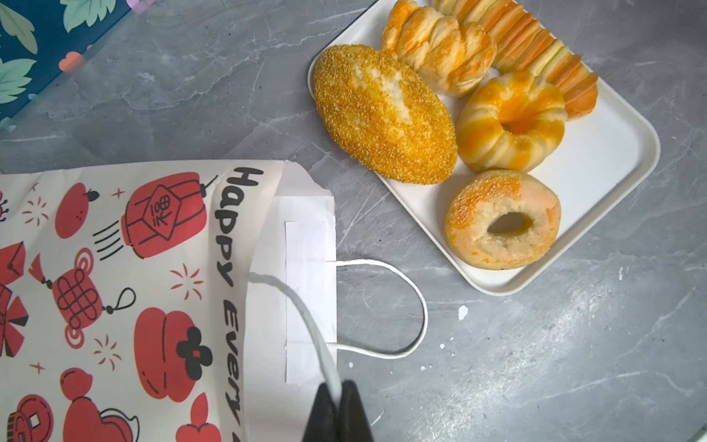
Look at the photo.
point [609, 59] camera depth: 33cm
camera depth of point [40, 395]: 20cm
point [27, 390] camera range: 20cm
point [37, 116] vs point [571, 166] depth delta: 7cm
distance camera to point [102, 11]: 39cm
depth of point [38, 268]: 20cm
